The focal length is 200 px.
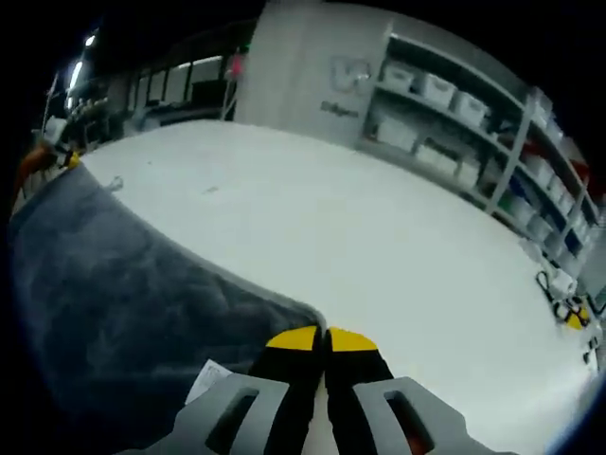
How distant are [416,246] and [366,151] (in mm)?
2113

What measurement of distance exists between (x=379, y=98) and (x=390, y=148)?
717mm

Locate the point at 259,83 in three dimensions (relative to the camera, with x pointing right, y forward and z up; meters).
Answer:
(-0.682, 1.859, 1.852)

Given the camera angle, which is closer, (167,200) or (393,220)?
(167,200)

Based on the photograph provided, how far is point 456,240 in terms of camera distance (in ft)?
0.98

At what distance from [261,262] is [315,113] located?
2413 mm

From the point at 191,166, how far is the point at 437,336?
41.4 cm

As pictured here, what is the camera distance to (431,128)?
5.771ft

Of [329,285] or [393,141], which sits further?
[393,141]

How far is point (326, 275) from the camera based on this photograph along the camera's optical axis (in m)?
0.17

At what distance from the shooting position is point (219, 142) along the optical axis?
44.1 centimetres

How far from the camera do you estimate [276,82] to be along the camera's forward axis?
1.85 m

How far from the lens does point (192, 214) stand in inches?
7.41

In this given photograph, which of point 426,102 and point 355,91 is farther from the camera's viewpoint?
point 355,91

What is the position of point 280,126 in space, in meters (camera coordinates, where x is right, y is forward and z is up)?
(-0.434, 2.194, 1.353)

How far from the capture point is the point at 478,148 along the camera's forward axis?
1624 mm

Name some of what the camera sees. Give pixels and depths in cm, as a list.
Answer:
- small white label (211, 378): 7.7 cm

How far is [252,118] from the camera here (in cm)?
213.2
